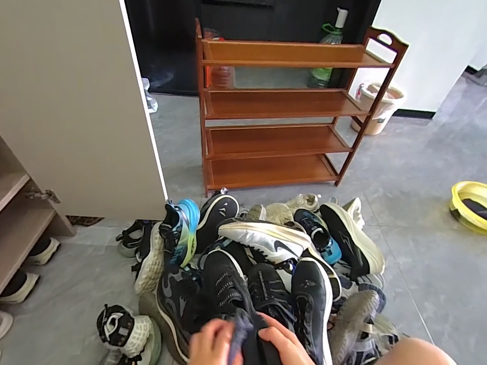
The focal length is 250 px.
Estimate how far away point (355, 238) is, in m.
0.801
